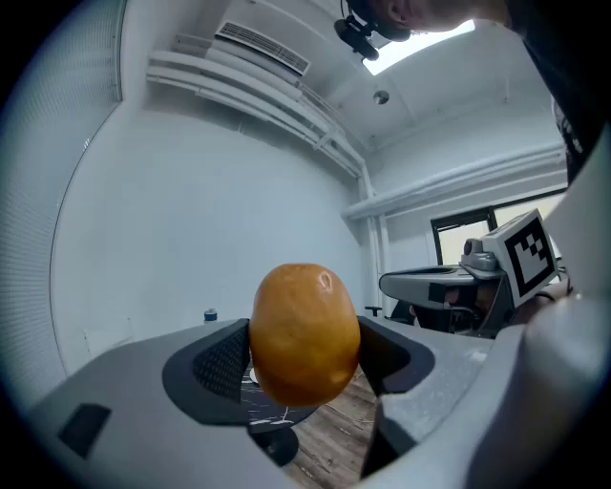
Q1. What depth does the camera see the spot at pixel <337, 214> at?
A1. Roughly 7.2 feet

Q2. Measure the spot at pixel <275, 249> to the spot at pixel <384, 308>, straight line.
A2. Roughly 5.9 feet

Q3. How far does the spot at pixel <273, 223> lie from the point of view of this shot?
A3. Roughly 4.5 feet

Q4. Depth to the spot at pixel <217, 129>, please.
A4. Roughly 3.6 feet

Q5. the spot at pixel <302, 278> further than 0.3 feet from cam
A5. No

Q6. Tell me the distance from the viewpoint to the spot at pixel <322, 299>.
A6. Roughly 0.2 feet

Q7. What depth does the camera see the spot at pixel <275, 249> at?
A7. Roughly 4.4 feet

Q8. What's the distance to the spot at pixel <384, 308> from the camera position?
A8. Roughly 6.2 feet

